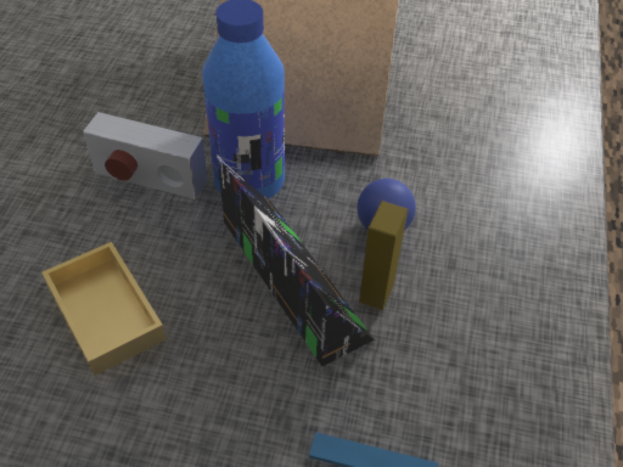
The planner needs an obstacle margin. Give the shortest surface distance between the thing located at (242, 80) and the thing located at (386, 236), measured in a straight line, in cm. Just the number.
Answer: 10.5
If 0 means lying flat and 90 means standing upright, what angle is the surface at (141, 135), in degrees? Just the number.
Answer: 0
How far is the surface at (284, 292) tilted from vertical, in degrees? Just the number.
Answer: 0
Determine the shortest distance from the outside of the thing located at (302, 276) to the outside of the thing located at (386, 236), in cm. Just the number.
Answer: 0.7
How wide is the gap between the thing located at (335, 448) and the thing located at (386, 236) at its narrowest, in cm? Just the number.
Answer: 9.9
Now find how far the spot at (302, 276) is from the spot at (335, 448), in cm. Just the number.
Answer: 10.3
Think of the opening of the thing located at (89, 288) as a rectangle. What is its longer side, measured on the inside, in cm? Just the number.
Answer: 7.5
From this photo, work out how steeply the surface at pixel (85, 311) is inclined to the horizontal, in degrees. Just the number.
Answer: 0
